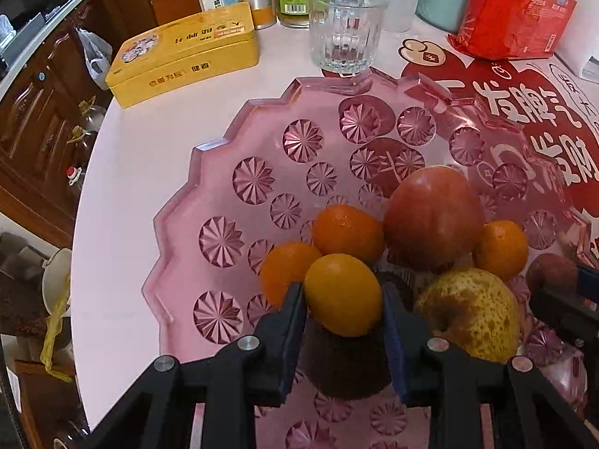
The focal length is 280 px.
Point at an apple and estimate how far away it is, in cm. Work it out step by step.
Pixel: (433, 221)
Opposite edges: (408, 176), (454, 264)
Size in the image = sqrt((454 - 408)^2 + (264 - 176)^2) = 99 px
True size ≈ 5.7 cm
Depth = focal length * true size / size in the image = 280 * 5.7 / 99 = 16.1 cm
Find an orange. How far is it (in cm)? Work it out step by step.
Pixel: (343, 294)
Opposite edges: (343, 254), (343, 336)
Size in the image = 336 - 254 = 82 px
True size ≈ 3.4 cm
Depth = focal length * true size / size in the image = 280 * 3.4 / 82 = 11.6 cm
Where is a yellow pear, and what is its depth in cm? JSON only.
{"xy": [472, 313], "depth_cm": 12.4}
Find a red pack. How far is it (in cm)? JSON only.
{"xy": [516, 18], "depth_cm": 25.8}
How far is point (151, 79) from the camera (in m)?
0.236
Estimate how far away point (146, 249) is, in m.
0.189
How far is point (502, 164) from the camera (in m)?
0.187
